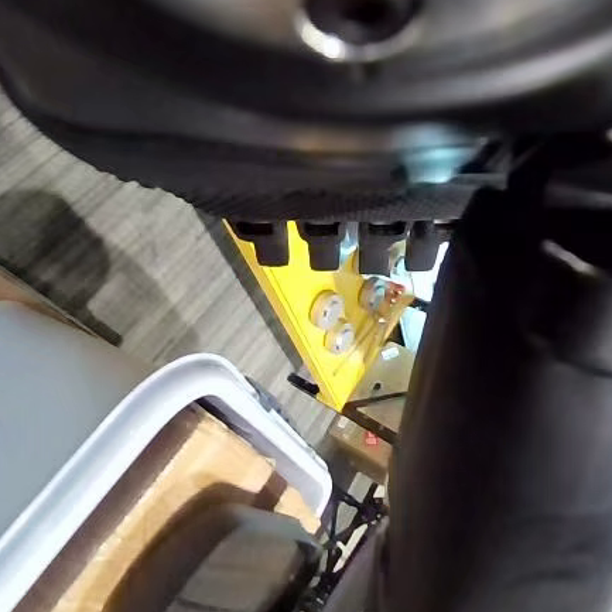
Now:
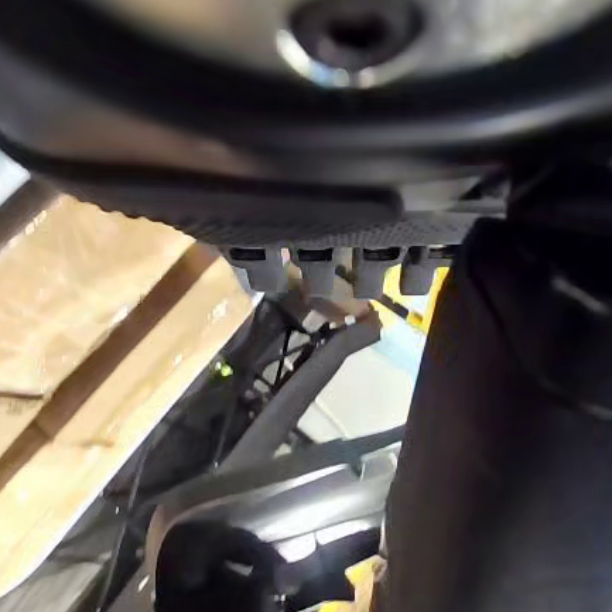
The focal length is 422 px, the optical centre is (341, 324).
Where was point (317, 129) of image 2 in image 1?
moved
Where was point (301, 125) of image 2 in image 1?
moved
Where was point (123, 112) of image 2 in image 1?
moved
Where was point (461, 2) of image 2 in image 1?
moved
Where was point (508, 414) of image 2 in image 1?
on the gripper
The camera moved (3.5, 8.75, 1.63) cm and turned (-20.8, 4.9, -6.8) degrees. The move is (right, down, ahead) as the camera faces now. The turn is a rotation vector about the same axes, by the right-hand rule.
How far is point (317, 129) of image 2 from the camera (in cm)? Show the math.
Match in image 1: it moved, so can't triangulate
Depth ≈ 5.0 cm
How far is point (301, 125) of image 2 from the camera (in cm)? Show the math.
Match in image 1: it moved, so can't triangulate
Depth ≈ 4.9 cm
